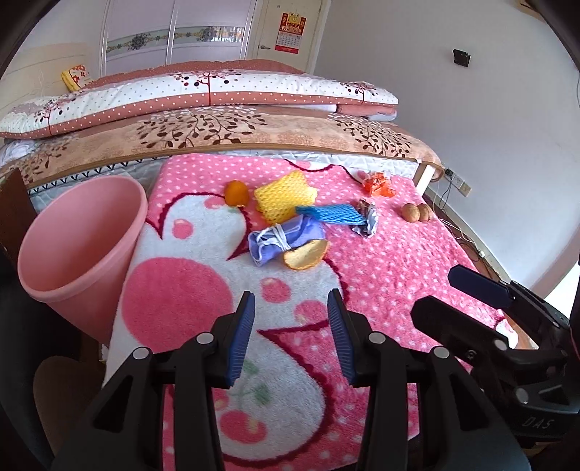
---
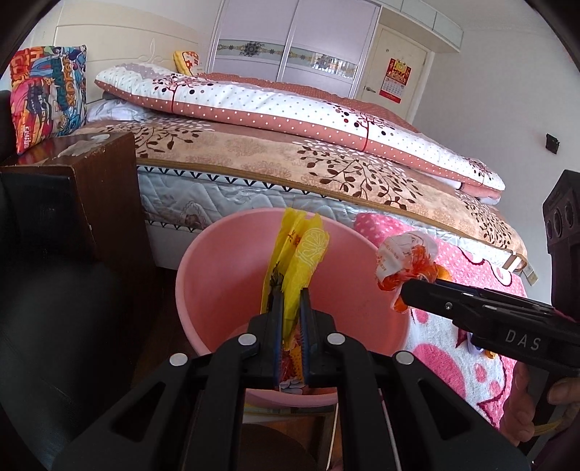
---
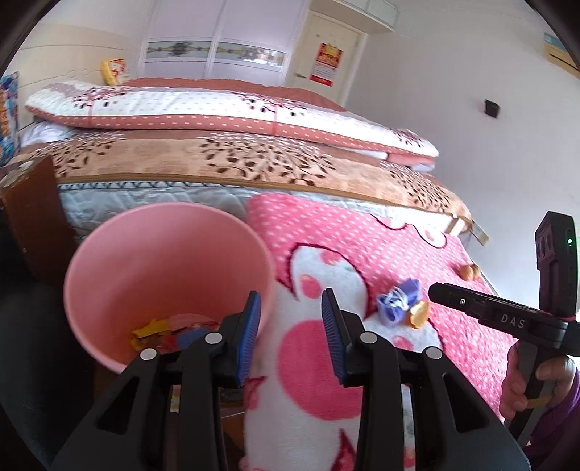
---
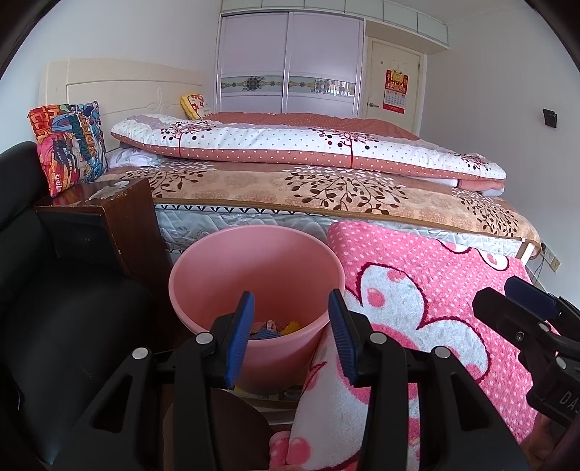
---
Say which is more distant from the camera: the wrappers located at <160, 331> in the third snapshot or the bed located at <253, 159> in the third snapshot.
The bed.
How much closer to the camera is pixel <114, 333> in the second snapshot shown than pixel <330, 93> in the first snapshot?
396 millimetres.
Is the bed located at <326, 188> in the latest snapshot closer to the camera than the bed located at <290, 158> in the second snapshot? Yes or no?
No.
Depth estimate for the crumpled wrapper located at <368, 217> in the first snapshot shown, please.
300 millimetres.
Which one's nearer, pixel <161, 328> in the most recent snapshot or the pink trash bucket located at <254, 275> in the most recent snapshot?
The pink trash bucket located at <254, 275> in the most recent snapshot.
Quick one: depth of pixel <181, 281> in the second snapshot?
162 millimetres.
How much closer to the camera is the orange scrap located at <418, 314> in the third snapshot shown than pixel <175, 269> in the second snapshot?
372 millimetres.
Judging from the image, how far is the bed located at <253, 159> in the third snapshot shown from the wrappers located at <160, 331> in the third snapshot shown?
417 millimetres.
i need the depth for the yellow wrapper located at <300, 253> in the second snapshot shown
132 millimetres.
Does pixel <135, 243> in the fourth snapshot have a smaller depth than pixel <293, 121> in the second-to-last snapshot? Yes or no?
Yes.
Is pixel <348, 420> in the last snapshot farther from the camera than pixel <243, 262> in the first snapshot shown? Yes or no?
No.
